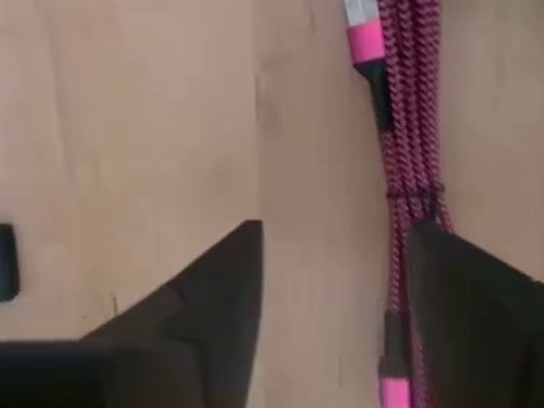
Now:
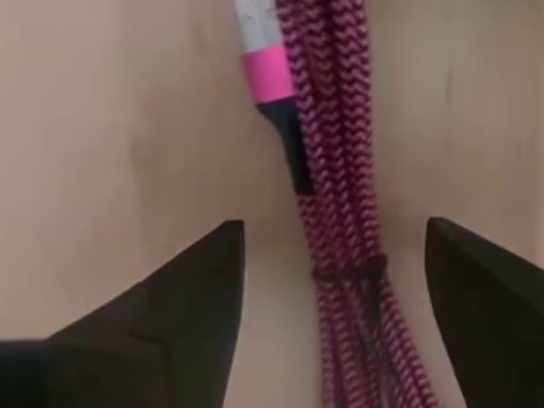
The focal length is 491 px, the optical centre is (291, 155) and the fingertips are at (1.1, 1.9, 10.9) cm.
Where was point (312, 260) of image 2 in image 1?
[388, 182]
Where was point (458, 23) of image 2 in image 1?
[511, 15]
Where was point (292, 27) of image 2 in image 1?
[386, 6]
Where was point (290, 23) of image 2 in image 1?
[385, 4]
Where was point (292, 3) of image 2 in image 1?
out of view
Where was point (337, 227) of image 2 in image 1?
[409, 156]
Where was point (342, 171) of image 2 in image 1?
[415, 113]
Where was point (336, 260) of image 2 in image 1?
[406, 182]
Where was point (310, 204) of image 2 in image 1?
[390, 139]
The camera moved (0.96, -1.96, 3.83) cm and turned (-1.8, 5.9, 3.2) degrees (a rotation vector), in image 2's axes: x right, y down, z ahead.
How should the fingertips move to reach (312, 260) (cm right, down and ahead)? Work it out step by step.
In image 1: (388, 182)
Lens distortion: small
Corrected for the turn = (388, 182) rotated by (1.8, -5.9, -3.2) degrees = (337, 162)
Shift in y = 162 - 260 = -98 px
Pixels from centre = 162 - 155 = 7 px
Depth = (focal length * move down - pixels from centre * move ahead) / shift = (491 * (-1.96) - 7 * 3.83) / (-98) = (-962.36 - 26.81) / (-98) = -989.17 / (-98) = 10.1 cm
Right of the camera = (x - centre x) * depth / focal length = (312 - 291) * 10.1 / 491 = 0.4 cm
Down from the camera = (y - centre y) * depth / focal length = (260 - 155) * 10.1 / 491 = 2.2 cm
Offset = (right, down, depth) - fingertips = (0.4, 2.2, 10.1) - (1.1, 1.9, 10.9) = (-0.7, 0.3, -0.8) cm
Between the fingers? yes
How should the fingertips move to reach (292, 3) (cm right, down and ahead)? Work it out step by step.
In image 1: out of view, so can't triangulate
Depth by eye ≈ 9.7 cm
Right of the camera = (x - centre x) * depth / focal length = (292 - 291) * 9.7 / 491 = 0.0 cm
Down from the camera = (y - centre y) * depth / focal length = (3 - 155) * 9.7 / 491 = -3.0 cm
Offset = (right, down, depth) - fingertips = (0.0, -3.0, 9.7) - (1.1, 1.9, 10.9) = (-1.1, -4.9, -1.2) cm
Between the fingers? no
